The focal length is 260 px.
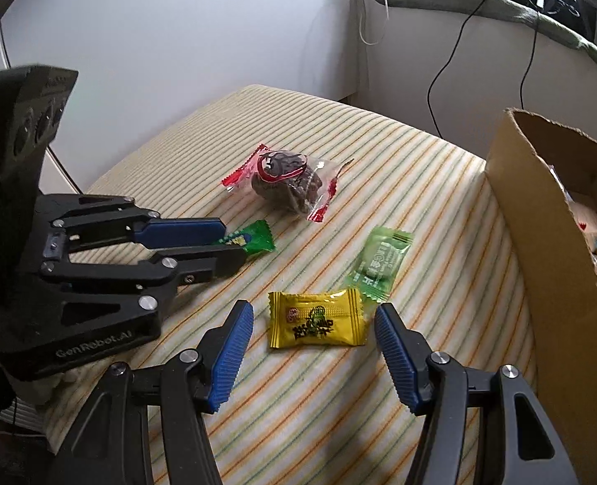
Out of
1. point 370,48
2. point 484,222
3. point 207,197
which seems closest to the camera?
point 484,222

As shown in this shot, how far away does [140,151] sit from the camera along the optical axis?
26.2cm

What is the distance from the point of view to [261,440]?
3.50 inches

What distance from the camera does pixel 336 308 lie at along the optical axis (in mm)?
114

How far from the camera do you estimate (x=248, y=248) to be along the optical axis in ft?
0.495

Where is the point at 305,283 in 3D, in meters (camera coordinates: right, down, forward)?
(0.004, 0.022, 0.135)

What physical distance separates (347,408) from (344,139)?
20.1 cm

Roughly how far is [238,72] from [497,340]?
0.446 metres

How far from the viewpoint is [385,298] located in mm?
122

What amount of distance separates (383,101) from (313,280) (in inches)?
21.38

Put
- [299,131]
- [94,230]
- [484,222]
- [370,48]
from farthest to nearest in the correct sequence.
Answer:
[370,48], [299,131], [484,222], [94,230]

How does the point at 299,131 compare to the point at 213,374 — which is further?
the point at 299,131

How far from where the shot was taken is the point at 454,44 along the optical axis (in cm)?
29.3

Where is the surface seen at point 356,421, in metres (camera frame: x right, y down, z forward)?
(0.025, 0.080, 0.091)

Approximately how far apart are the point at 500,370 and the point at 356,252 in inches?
3.88

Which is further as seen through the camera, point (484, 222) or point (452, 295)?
point (484, 222)

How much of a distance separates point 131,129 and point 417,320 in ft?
1.237

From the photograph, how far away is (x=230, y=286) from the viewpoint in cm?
14.0

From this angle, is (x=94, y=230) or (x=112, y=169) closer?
(x=94, y=230)

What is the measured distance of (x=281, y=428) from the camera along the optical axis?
93mm

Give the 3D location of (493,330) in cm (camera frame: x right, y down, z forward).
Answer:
(10.3, 4.7, 10.0)

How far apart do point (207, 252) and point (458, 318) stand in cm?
13.6

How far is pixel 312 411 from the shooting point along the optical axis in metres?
0.097
